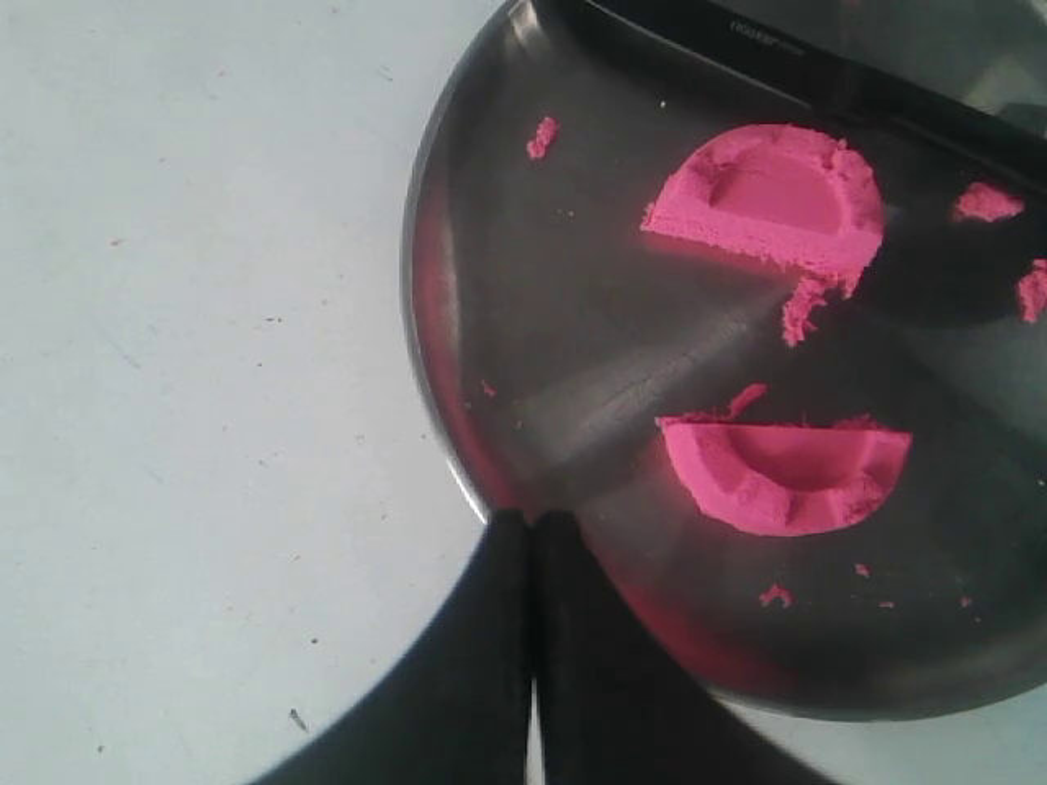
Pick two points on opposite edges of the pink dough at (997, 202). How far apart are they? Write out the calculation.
Actual size ≈ 1.8 cm
Edge pixels: (958, 201), (1023, 204)
Size in pixels = √((1023 - 958)² + (204 - 201)²) = 65 px
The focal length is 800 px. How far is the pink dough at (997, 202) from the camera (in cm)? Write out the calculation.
Depth = focal length × actual size / size in pixels = 800 × 1.8 / 65 = 22.2 cm
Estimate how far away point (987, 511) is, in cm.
22.4
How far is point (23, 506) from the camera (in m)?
0.25
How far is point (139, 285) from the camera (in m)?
0.26
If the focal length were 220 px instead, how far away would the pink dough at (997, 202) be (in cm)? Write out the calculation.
Depth = focal length × actual size / size in pixels = 220 × 1.8 / 65 = 6.1 cm
